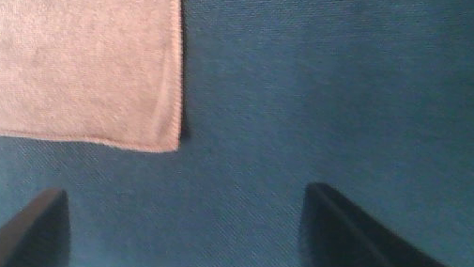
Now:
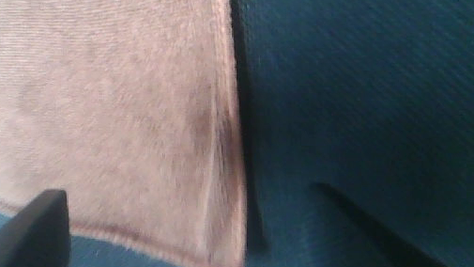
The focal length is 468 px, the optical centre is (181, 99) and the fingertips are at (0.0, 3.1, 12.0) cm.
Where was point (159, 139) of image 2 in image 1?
[131, 78]
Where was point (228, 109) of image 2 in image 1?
[175, 57]
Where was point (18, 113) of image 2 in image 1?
[30, 66]
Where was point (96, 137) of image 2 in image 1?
[87, 80]
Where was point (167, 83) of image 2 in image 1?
[140, 44]
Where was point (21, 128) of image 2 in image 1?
[30, 77]
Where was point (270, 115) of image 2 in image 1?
[198, 59]
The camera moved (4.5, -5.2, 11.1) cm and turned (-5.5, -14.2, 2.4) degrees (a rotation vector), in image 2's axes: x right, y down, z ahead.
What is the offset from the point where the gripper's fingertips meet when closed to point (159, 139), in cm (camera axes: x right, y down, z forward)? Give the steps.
Same point in image 1: (131, 78)
Lens distortion: small
Corrected for the turn = (131, 78) rotated by (5.5, 14.2, -2.4) degrees = (246, 32)
Shift in y = 32 - 139 = -107 px
Pixels from centre = 32 - 99 = -67 px
Depth = (focal length * move down - pixels from centre * move ahead) / shift = (468 * (-5.2) - (-67) * 11.1) / (-107) = (-2433.6 - (-743.7)) / (-107) = -1689.9 / (-107) = 15.8 cm
Right of the camera = (x - centre x) * depth / focal length = (159 - 181) * 15.8 / 468 = -0.7 cm
Down from the camera = (y - centre y) * depth / focal length = (139 - 99) * 15.8 / 468 = 1.4 cm
Offset = (right, down, depth) - fingertips = (-0.7, 1.4, 15.8) - (0.0, 3.1, 12.0) = (-0.7, -1.7, 3.8) cm
Between the fingers? no
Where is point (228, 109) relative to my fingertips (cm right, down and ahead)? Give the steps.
Same point in image 1: (175, 57)
Lens distortion: small
Corrected for the turn = (175, 57) rotated by (5.5, 14.2, -2.4) degrees = (291, 7)
Shift in y = 7 - 109 = -102 px
Pixels from centre = 7 - 99 = -92 px
Depth = (focal length * move down - pixels from centre * move ahead) / shift = (468 * (-5.2) - (-92) * 11.1) / (-102) = (-2433.6 - (-1021.2)) / (-102) = -1412.4 / (-102) = 13.8 cm
Right of the camera = (x - centre x) * depth / focal length = (228 - 181) * 13.8 / 468 = 1.4 cm
Down from the camera = (y - centre y) * depth / focal length = (109 - 99) * 13.8 / 468 = 0.3 cm
Offset = (right, down, depth) - fingertips = (1.4, 0.3, 13.8) - (0.0, 3.1, 12.0) = (1.4, -2.8, 1.8) cm
Between the fingers? no
